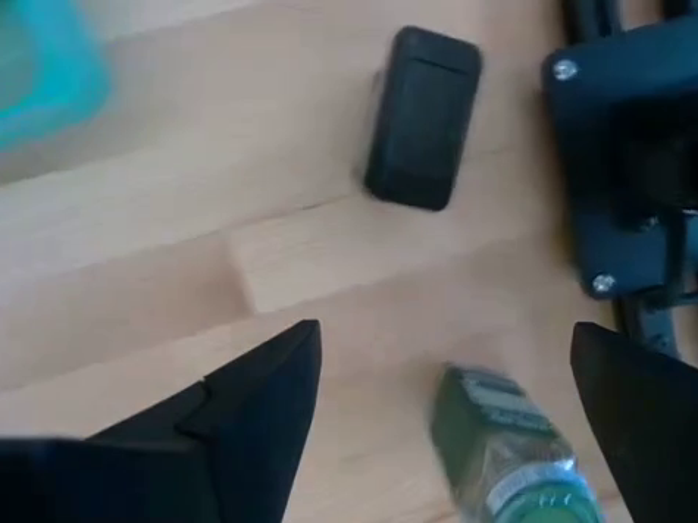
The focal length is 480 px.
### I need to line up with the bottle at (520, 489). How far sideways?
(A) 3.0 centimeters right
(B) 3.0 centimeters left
A

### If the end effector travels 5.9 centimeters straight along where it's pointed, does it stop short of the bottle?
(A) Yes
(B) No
B

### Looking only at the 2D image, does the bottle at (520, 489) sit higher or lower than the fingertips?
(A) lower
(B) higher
A

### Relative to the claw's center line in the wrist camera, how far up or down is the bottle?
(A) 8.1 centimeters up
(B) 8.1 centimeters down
B

